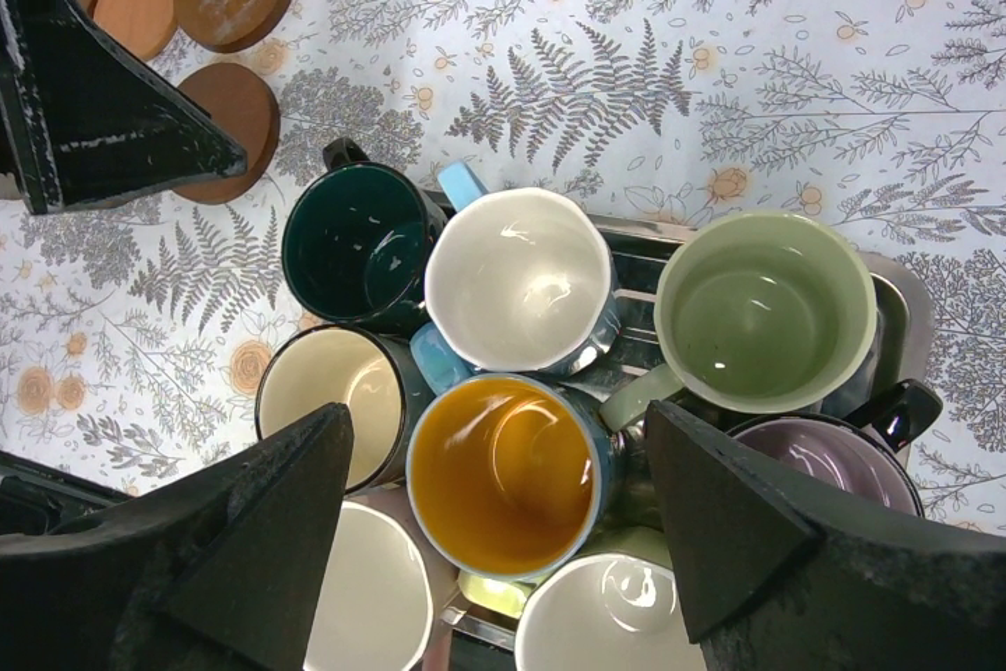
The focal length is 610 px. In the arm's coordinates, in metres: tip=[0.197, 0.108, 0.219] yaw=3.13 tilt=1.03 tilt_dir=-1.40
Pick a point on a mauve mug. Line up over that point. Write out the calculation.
Mauve mug: at (837, 450)
Where the gripper would land: (574, 417)
Gap right in the picture ≈ 0.104 m
Gap up in the picture ≈ -0.016 m
Picture right, in the arm's axes = (cos(yaw), sin(yaw)) = (cos(3.13), sin(3.13)) = (-1.000, 0.012)
Picture up, in the arm's axes = (-sin(yaw), cos(yaw)) = (-0.012, -1.000)
Move = gap right × picture right + gap up × picture up = 0.104 × (-1.000, 0.012) + (-0.016) × (-0.012, -1.000) = (-0.104, 0.017) m
Target = tip + move = (0.197, 0.108) + (-0.104, 0.017) = (0.093, 0.125) m
Length of the move = √((-0.104)² + 0.017²) = 0.105 m
Already lined up (within 0.02 m)? 0.105 ≥ 0.02, so no
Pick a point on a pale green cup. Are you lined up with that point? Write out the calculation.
Pale green cup: at (763, 297)
Where the gripper would land: (574, 417)
Gap right in the picture ≈ 0.085 m
Gap up in the picture ≈ 0.065 m
Picture right, in the arm's axes = (cos(yaw), sin(yaw)) = (cos(3.13), sin(3.13)) = (-1.000, 0.012)
Picture up, in the arm's axes = (-sin(yaw), cos(yaw)) = (-0.012, -1.000)
Move = gap right × picture right + gap up × picture up = 0.085 × (-1.000, 0.012) + 0.065 × (-0.012, -1.000) = (-0.086, -0.064) m
Target = tip + move = (0.197, 0.108) + (-0.086, -0.064) = (0.111, 0.044) m
Length of the move = √((-0.086)² + (-0.064)²) = 0.107 m
Lined up (within 0.02 m)? 0.107 ≥ 0.02, so no
